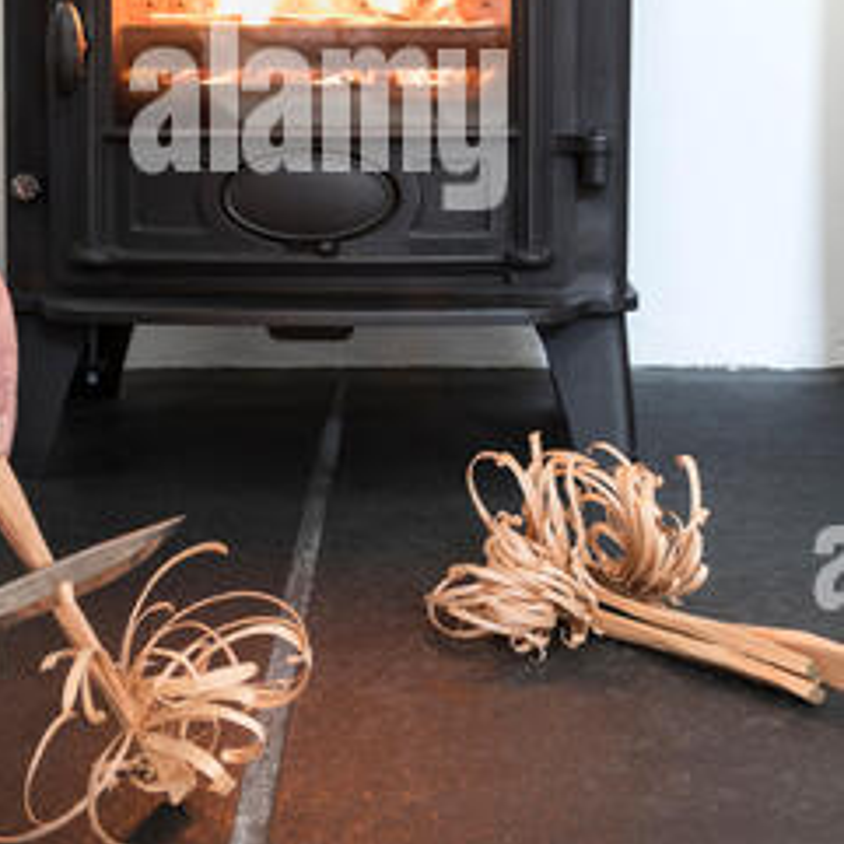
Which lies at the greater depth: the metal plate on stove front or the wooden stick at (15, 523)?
The metal plate on stove front
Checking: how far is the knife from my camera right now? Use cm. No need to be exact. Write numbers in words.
One hundred eleven centimetres
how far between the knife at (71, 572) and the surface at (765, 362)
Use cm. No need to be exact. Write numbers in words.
One hundred thirty-one centimetres
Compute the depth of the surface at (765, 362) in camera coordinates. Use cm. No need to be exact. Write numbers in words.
Two hundred thirty-two centimetres
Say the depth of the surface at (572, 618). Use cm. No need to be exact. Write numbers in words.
One hundred forty-seven centimetres
